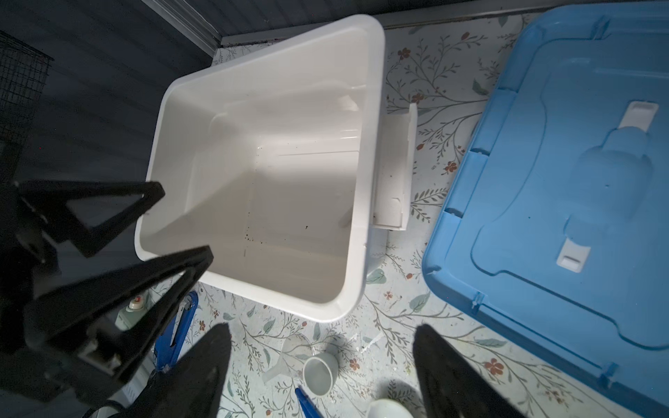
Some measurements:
### To look directly at the lid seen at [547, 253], should a person facing the camera head-on turn right or left?
left

### For someone behind the camera facing the same way, is the lid on their right-hand side?
yes

